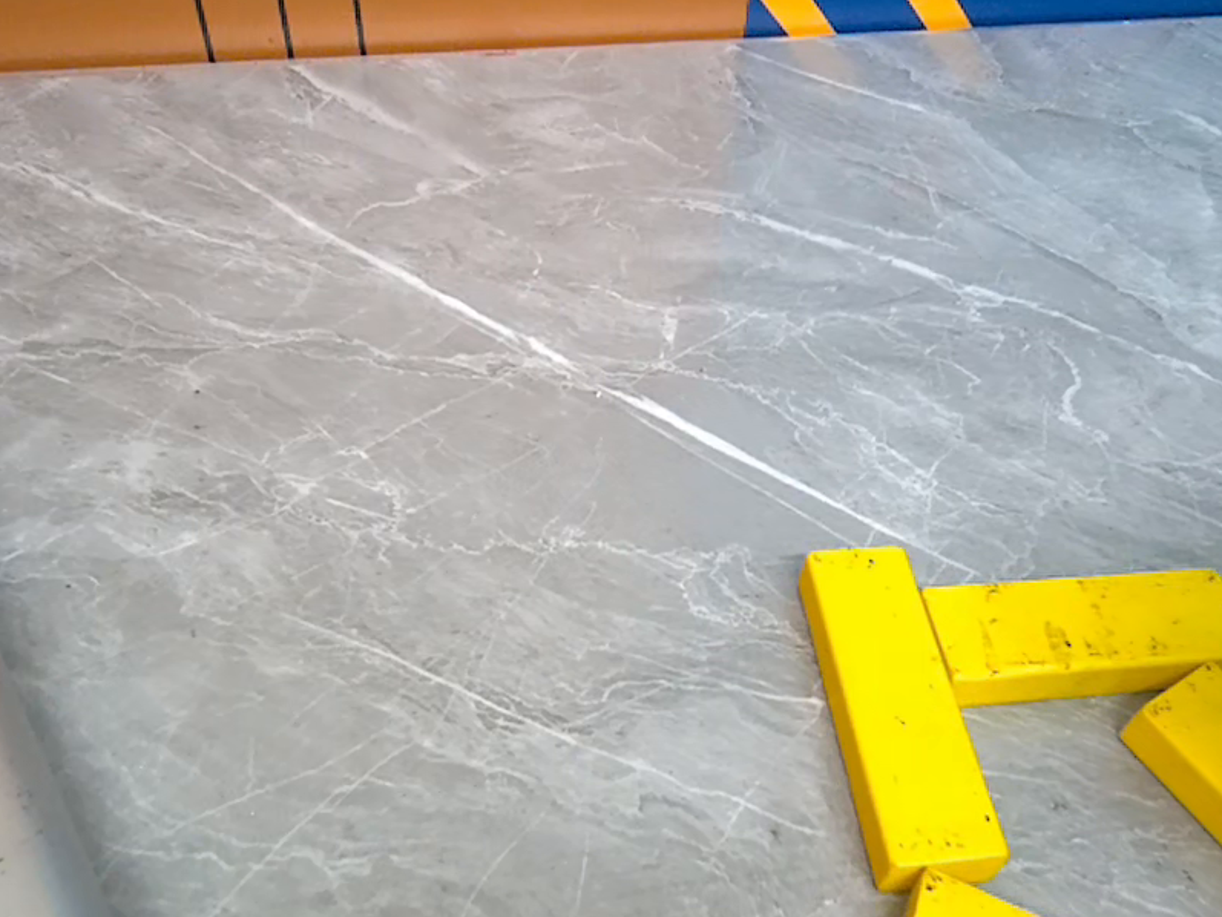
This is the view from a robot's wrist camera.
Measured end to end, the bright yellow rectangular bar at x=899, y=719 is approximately 8.7 centimetres.
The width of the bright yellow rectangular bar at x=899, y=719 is 3.2 centimetres.
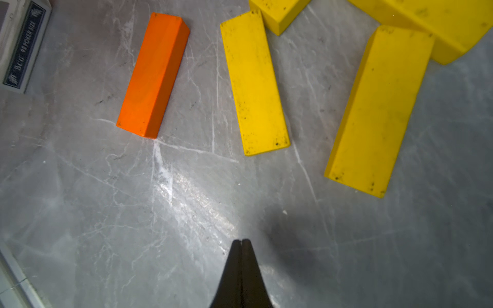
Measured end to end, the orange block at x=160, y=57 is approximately 8.9 centimetres.
